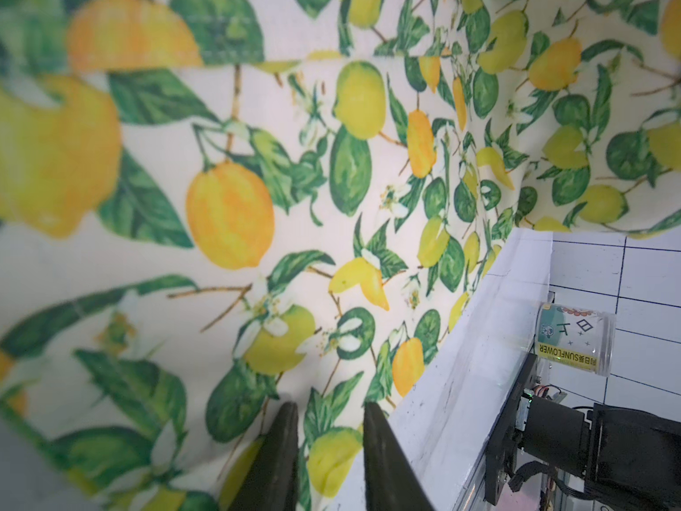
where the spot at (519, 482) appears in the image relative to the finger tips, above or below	below
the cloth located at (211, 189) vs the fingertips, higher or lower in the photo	higher
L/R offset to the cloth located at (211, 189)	left by 24 mm
